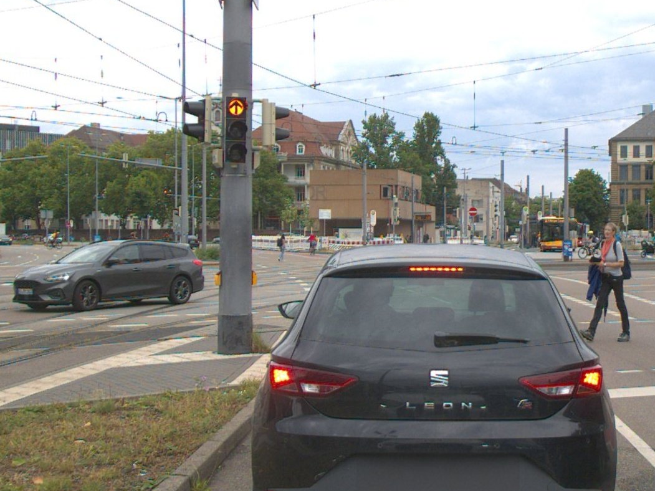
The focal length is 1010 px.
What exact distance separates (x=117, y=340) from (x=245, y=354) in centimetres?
360

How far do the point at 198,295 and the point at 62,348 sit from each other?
9984mm

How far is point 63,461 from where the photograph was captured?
647 centimetres

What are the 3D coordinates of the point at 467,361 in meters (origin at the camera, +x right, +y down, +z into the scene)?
(0.58, 0.47, 4.18)

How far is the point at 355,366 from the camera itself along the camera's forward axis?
14.4 feet

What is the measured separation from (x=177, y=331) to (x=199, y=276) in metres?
8.03

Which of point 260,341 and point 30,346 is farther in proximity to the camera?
point 30,346

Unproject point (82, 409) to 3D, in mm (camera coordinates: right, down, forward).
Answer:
(-2002, 1280, 8572)

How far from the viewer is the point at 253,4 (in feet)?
43.4

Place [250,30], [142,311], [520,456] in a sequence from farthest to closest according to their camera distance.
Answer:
[142,311] > [250,30] > [520,456]

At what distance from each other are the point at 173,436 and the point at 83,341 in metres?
9.02

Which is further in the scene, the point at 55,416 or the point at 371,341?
the point at 55,416

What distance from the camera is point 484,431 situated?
4211 millimetres

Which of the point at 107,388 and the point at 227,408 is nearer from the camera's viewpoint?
the point at 227,408

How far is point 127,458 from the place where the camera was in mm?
6566

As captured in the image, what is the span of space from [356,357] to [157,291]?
19.9m

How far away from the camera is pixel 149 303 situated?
24.7 metres

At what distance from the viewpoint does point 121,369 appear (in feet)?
39.1

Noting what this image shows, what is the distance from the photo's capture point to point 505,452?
14.2 feet

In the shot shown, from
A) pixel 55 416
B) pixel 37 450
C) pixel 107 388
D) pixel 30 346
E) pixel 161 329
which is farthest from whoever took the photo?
pixel 161 329

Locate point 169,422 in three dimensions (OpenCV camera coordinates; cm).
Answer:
(-117, 126, 773)

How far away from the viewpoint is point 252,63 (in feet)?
43.4

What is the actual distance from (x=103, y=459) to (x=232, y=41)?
7.62 metres
